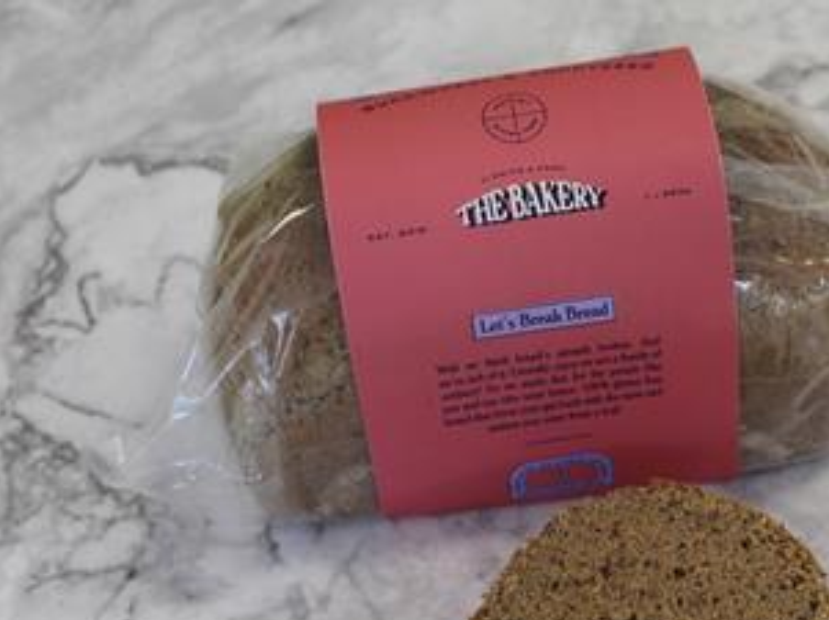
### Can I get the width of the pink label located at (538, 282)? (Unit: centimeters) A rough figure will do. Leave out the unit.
11

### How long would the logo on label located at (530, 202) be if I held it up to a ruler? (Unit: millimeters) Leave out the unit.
42

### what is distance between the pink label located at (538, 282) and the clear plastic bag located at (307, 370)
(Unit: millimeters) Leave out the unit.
71

